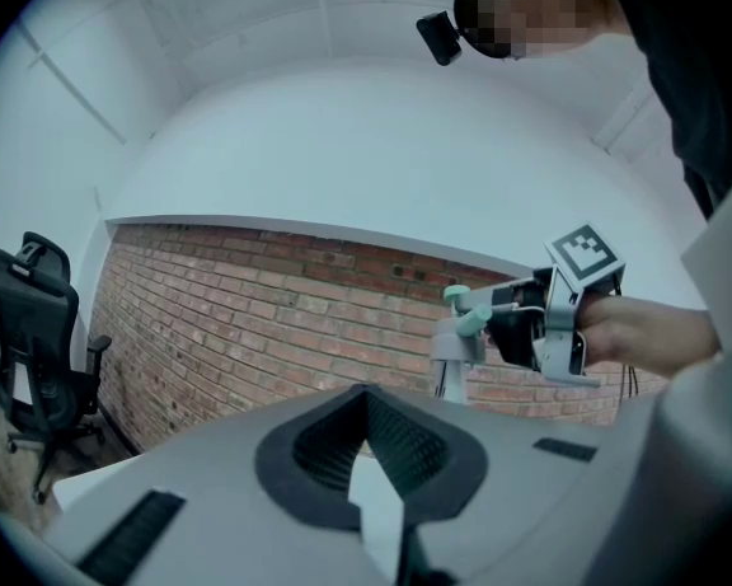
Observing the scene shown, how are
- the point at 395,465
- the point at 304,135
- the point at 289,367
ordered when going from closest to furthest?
the point at 395,465, the point at 289,367, the point at 304,135

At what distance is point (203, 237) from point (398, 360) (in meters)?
1.013

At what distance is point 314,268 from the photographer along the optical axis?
2.192 ft

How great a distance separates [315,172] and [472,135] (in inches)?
27.20

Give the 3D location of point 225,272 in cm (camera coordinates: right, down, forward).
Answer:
(-57.9, -8.4, 68.8)

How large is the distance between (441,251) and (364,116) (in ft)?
2.333

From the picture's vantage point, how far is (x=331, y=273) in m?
0.660

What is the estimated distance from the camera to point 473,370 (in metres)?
0.559

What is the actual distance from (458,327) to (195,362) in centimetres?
93.0

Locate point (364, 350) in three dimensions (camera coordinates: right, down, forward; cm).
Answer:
(-0.6, 18.2, 59.5)

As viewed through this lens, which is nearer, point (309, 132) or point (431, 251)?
point (431, 251)

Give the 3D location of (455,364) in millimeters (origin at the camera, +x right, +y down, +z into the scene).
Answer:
(107, 86, 211)

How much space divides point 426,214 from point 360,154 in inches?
13.52

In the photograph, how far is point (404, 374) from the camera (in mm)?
571

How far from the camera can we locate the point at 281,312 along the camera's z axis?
63.8 cm

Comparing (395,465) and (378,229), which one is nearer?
(395,465)

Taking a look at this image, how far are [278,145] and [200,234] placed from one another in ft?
1.854

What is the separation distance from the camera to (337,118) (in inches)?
26.61

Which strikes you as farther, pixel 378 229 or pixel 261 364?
pixel 261 364

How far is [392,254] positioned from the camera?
2.180 ft

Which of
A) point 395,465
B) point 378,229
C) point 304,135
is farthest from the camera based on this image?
point 304,135

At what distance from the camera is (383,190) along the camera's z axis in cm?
56.4

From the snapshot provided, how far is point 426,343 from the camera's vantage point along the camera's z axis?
59.0 cm
